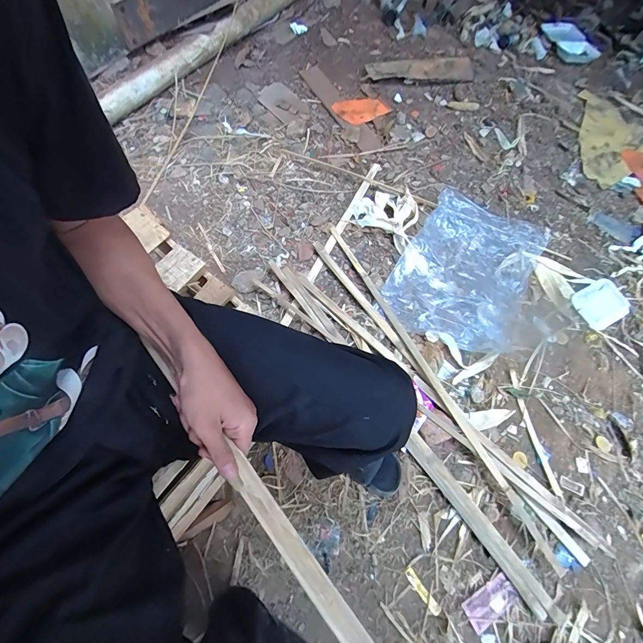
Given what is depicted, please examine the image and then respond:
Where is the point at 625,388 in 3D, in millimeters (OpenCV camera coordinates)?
(798, 175, 892)

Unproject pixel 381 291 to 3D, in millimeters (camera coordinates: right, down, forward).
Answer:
(168, -84, 959)

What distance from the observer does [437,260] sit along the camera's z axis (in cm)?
100.0

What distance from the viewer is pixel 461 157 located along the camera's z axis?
47.79 inches

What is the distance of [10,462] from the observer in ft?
0.879

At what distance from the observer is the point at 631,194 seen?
115.4 centimetres

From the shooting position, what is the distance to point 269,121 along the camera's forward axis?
121.8cm

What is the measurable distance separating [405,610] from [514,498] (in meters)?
0.327

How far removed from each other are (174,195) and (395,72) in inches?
37.87

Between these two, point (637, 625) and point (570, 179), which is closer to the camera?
point (637, 625)

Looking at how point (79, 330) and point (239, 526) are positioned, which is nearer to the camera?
point (79, 330)

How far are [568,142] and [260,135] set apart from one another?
1111mm

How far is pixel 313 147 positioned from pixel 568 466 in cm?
119.9

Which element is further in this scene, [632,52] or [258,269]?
[632,52]

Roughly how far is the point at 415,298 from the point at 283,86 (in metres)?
1.008

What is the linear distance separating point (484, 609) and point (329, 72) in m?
1.682

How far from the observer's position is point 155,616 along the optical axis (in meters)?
0.311

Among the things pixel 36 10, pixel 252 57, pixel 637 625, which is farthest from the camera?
pixel 252 57

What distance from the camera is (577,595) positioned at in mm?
703

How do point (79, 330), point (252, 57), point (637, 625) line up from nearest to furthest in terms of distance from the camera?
point (79, 330) < point (637, 625) < point (252, 57)

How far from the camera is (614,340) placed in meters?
0.946

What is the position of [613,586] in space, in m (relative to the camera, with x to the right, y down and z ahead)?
(0.613, 0.556, 0.714)

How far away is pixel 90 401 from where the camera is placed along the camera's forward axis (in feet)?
1.098
